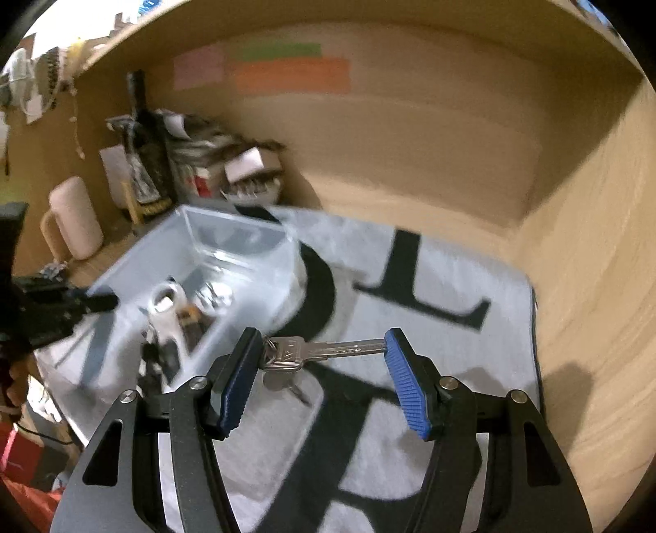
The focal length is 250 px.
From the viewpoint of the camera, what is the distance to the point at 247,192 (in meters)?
0.379

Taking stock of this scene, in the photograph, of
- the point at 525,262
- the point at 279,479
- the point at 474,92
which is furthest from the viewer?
the point at 525,262

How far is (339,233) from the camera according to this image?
1.215 ft

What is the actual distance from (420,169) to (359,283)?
21.4 cm

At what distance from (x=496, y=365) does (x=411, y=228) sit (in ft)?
0.910

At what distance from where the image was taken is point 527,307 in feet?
0.785

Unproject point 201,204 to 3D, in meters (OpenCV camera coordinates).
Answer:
(-0.204, -0.117, 0.389)

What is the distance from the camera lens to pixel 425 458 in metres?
0.151

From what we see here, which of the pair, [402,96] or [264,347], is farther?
[402,96]

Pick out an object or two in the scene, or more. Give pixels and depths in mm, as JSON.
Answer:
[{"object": "grey mat", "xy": [431, 287], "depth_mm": 296}]

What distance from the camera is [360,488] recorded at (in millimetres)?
137

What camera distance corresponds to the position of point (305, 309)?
10.62 inches

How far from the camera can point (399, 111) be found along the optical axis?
30.8cm

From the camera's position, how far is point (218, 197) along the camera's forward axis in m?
0.398

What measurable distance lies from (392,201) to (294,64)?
0.941 ft

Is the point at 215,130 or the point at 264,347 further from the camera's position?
the point at 215,130

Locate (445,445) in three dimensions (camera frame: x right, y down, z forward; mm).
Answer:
(31, 43, 46)

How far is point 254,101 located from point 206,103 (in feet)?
0.393
